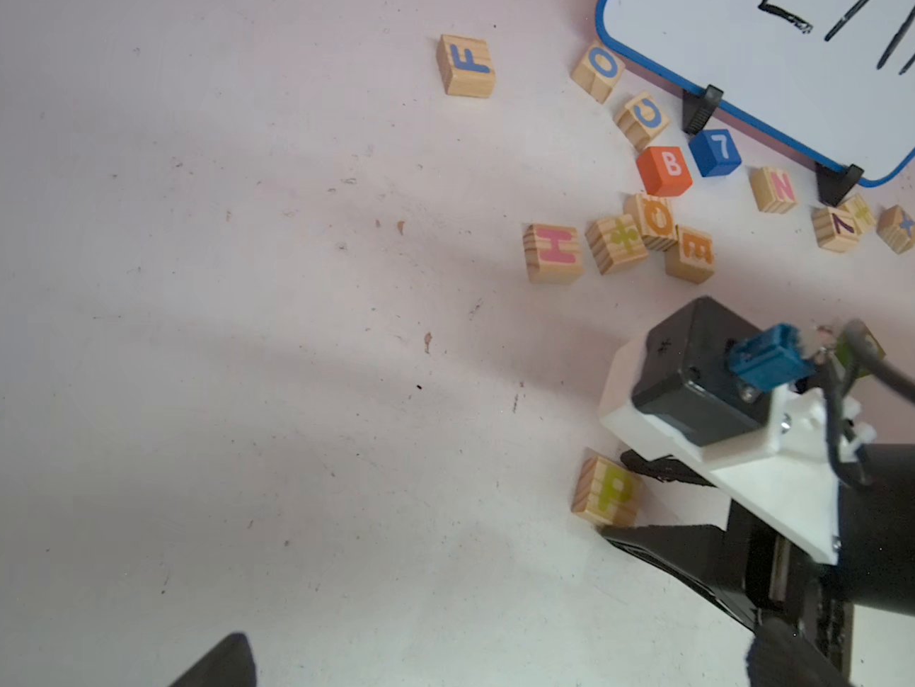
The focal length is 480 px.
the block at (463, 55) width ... 3.4 centimeters
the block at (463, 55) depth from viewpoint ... 28.9 centimeters
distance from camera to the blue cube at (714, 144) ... 35.6 centimeters
